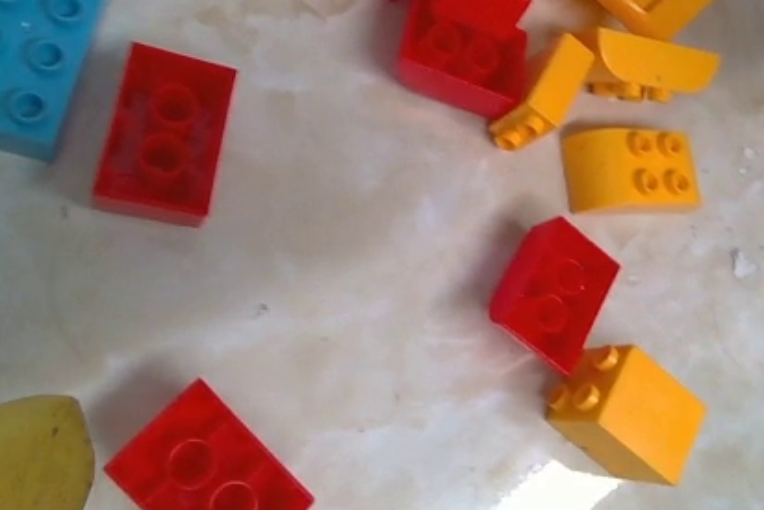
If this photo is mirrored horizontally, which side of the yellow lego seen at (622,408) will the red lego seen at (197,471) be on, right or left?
Right.
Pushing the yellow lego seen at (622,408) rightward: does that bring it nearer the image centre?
No.
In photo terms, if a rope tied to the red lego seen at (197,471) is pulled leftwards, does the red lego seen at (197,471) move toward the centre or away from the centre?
Away from the centre.
